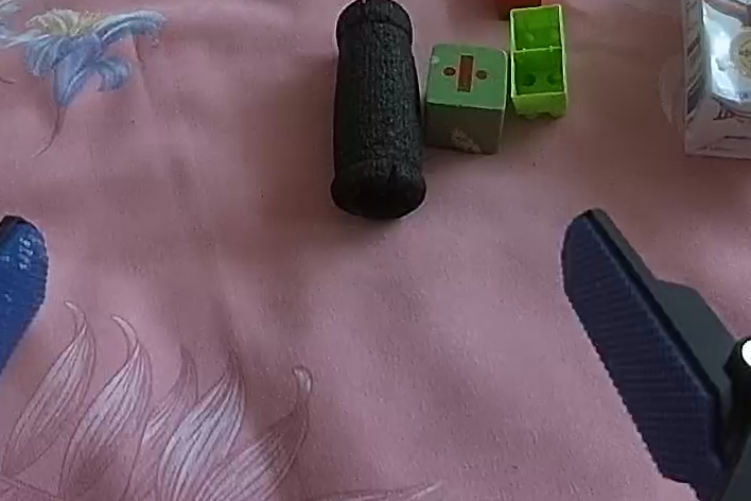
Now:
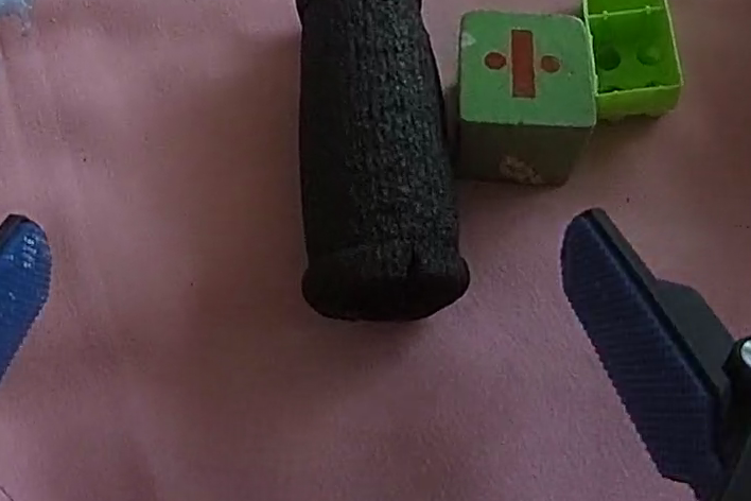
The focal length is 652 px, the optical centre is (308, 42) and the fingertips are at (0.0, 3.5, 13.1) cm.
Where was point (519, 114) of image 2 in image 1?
[459, 100]
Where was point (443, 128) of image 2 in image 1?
[417, 108]
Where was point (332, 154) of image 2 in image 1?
[352, 116]
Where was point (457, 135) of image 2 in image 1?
[426, 114]
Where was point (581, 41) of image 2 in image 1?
[504, 63]
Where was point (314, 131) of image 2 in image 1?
[343, 103]
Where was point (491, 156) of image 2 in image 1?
[445, 128]
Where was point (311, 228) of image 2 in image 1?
[338, 154]
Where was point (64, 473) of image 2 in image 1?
[170, 311]
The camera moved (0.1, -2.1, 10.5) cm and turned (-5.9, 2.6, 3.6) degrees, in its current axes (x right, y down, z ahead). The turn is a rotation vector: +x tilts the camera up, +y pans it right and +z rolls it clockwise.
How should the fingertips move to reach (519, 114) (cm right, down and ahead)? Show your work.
In image 1: (459, 100)
Lens distortion: small
Corrected for the turn = (459, 100) rotated by (5.9, -2.6, -3.6) degrees = (429, 24)
Disparity in x = 429 − 519 = -90 px
Pixels from centre = 429 − 308 = 121 px
Depth = (focal length × move right − pixels from centre × move ahead) / disparity = (652 × 0.1 − 121 × 10.5) / (-90) = (65.2 − 1270.5) / (-90) = -1205.3 / (-90) = 13.4 cm
Right of the camera ≈ 4.5 cm
Down from the camera ≈ 1.5 cm
From the fingertips = (right, down, depth) − fingertips = (4.5, 1.5, 13.4) − (0.0, 3.5, 13.1) = (4.5, -2.0, 0.3) cm
Between the fingers? no
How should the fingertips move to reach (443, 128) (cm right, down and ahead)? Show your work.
In image 1: (417, 108)
Lens distortion: small
Corrected for the turn = (417, 108) rotated by (5.9, -2.6, -3.6) degrees = (388, 34)
Disparity in y = 34 − 128 = -94 px
Pixels from centre = 34 − 42 = -8 px
Depth = (focal length × move down − pixels from centre × move ahead) / disparity = (652 × (-2.1) − (-8) × 10.5) / (-94) = (-1369.2 − (-84)) / (-94) = -1285.2 / (-94) = 13.7 cm
Right of the camera = (x − centre x) × depth / focal length = (443 − 308) × 13.7 / 652 = 2.8 cm
Down from the camera = (y − centre y) × depth / focal length = (128 − 42) × 13.7 / 652 = 1.8 cm
From the fingertips = (right, down, depth) − fingertips = (2.8, 1.8, 13.7) − (0.0, 3.5, 13.1) = (2.8, -1.7, 0.6) cm
Between the fingers? maybe
